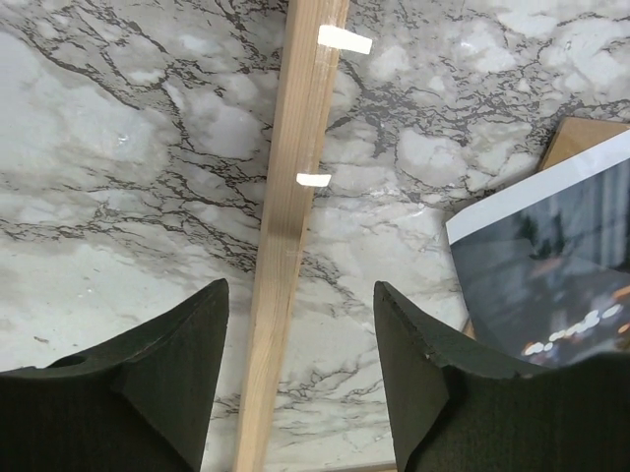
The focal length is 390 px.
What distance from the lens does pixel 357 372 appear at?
249 millimetres

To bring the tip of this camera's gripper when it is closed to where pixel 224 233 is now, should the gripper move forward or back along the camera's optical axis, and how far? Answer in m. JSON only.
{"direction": "forward", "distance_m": 0.028}

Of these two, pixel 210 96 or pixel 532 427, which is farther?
pixel 210 96

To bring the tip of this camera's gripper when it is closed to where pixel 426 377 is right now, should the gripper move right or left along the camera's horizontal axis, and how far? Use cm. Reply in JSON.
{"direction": "right", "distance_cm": 2.9}

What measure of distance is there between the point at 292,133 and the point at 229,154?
0.028 m

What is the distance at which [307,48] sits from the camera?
13.8cm

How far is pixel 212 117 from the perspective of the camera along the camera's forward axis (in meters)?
0.149

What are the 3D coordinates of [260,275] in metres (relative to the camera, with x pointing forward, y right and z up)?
(0.183, -0.027, -0.017)

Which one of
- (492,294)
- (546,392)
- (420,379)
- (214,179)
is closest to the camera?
(546,392)

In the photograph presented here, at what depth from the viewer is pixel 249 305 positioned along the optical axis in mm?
202

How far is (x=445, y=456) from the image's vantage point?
71 millimetres

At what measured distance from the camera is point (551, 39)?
160 millimetres

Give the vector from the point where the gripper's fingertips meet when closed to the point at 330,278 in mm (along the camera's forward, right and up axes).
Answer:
(55, 13, -1)

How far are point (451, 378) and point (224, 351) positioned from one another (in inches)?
6.84

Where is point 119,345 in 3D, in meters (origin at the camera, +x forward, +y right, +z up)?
(0.085, -0.044, -0.023)

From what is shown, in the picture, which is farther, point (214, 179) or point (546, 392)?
point (214, 179)

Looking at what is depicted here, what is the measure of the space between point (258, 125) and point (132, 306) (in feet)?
0.355

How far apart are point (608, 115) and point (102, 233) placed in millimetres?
242

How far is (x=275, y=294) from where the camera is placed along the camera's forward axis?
0.611 feet

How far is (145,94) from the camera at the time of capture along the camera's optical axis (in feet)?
0.461

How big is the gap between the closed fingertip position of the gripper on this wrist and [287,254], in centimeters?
3.2

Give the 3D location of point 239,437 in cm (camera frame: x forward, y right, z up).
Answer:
(23.9, -4.9, -12.3)

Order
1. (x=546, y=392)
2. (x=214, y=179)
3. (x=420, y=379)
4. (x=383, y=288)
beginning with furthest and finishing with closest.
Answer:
1. (x=214, y=179)
2. (x=383, y=288)
3. (x=420, y=379)
4. (x=546, y=392)

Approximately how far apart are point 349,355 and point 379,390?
0.154ft

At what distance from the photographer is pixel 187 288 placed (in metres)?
0.189

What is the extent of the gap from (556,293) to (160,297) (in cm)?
23.4

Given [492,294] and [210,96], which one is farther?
[492,294]
